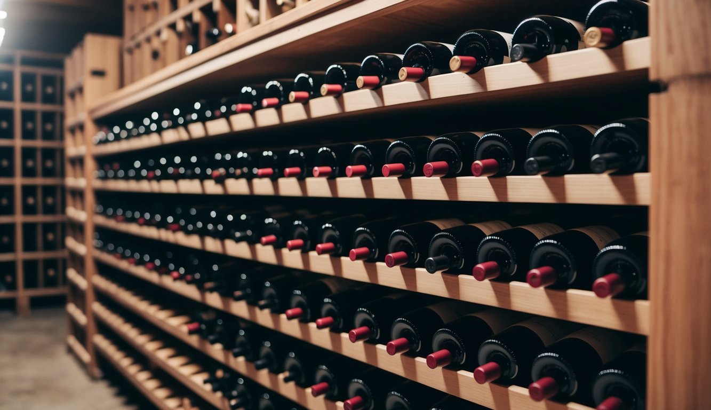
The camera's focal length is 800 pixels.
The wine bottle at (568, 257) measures 7.9 centimetres across.
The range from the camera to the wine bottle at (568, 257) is 98.6 centimetres.
